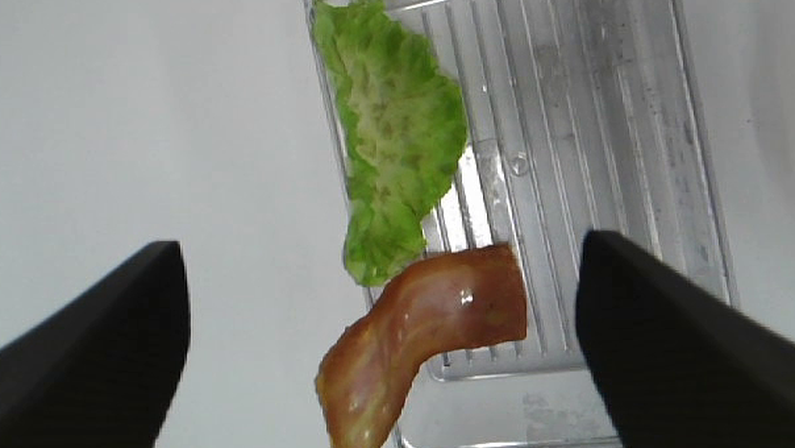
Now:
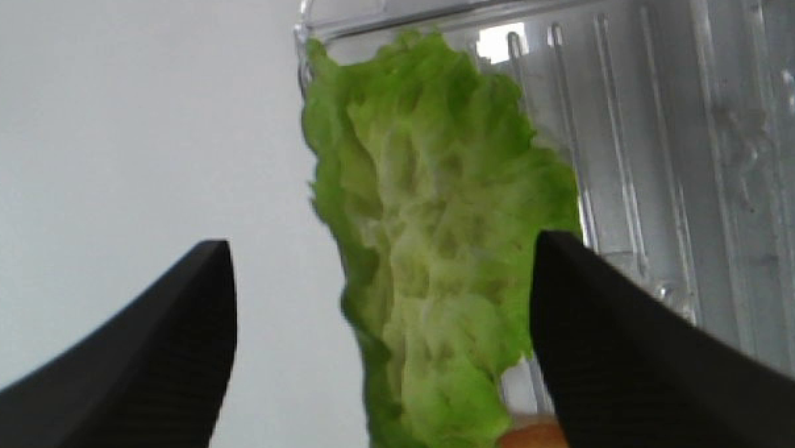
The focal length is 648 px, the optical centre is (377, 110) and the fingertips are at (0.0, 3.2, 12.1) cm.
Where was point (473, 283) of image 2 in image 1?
[402, 155]
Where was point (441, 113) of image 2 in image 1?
[383, 55]
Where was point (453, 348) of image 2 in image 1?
[390, 190]
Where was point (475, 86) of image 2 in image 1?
[402, 39]
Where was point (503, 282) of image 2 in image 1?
[420, 156]
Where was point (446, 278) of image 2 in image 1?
[386, 150]
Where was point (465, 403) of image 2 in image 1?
[398, 226]
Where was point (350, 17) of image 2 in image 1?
out of view
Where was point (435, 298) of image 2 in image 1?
[379, 160]
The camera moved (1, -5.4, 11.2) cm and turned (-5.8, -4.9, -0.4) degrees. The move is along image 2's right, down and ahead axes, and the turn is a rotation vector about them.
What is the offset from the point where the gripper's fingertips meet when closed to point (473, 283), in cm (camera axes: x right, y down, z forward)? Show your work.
Same point in image 1: (402, 155)
Lens distortion: small
Without the rotation = (402, 155) rotated by (5.8, 4.9, 0.4) degrees = (458, 90)
Disparity in y = 90 - 283 = -193 px
Pixels from centre = 90 - 110 = -20 px
Depth = (focal length × move down - pixels from centre × move ahead) / disparity = (648 × (-5.4) - (-20) × 11.2) / (-193) = (-3499.2 - (-224)) / (-193) = -3275.2 / (-193) = 17.0 cm
Right of the camera = (x - centre x) × depth / focal length = (473 - 377) × 17.0 / 648 = 2.5 cm
Down from the camera = (y - centre y) × depth / focal length = (283 - 110) × 17.0 / 648 = 4.5 cm
From the fingertips = (right, down, depth) - fingertips = (2.5, 4.5, 17.0) - (0.0, 3.2, 12.1) = (2.5, 1.3, 4.9) cm
Between the fingers? no
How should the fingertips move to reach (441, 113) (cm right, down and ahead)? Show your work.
Same point in image 1: (383, 55)
Lens distortion: small
Without the rotation = (383, 55) rotated by (5.8, 4.9, 0.4) degrees = (440, -12)
Disparity in y = -12 - 113 = -125 px
Pixels from centre = -12 - 110 = -122 px
Depth = (focal length × move down - pixels from centre × move ahead) / disparity = (648 × (-5.4) - (-122) × 11.2) / (-125) = (-3499.2 - (-1366.4)) / (-125) = -2132.8 / (-125) = 17.1 cm
Right of the camera = (x - centre x) × depth / focal length = (441 - 377) × 17.1 / 648 = 1.7 cm
Down from the camera = (y - centre y) × depth / focal length = (113 - 110) × 17.1 / 648 = 0.1 cm
From the fingertips = (right, down, depth) - fingertips = (1.7, 0.1, 17.1) - (0.0, 3.2, 12.1) = (1.7, -3.1, 5.0) cm
Between the fingers? no
